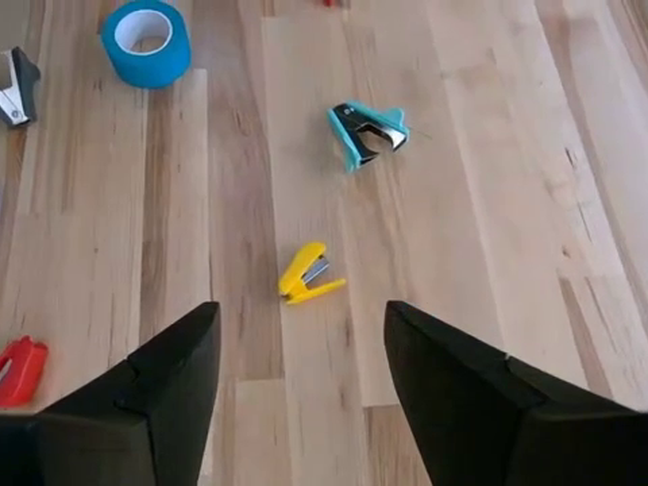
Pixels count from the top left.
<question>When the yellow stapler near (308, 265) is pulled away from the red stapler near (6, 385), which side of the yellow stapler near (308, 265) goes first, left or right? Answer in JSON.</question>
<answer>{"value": "right"}</answer>
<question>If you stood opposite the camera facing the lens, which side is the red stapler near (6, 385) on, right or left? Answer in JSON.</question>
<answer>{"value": "right"}</answer>
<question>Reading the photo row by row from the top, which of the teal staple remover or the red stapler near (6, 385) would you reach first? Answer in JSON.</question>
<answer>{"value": "the teal staple remover"}</answer>
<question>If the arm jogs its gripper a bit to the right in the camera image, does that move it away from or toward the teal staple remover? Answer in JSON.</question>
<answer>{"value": "toward"}</answer>
